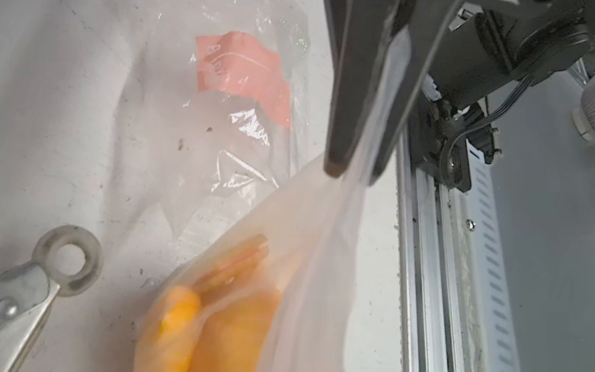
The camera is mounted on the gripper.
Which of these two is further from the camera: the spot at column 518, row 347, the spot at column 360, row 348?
The spot at column 518, row 347

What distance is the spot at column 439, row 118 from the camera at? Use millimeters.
409 millimetres

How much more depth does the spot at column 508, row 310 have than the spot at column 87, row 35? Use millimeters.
198 millimetres

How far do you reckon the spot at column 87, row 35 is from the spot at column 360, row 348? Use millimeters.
219 millimetres

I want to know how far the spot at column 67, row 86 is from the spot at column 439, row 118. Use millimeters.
313 millimetres

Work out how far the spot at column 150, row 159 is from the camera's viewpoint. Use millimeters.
207 millimetres

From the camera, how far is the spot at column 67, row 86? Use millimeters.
190 millimetres

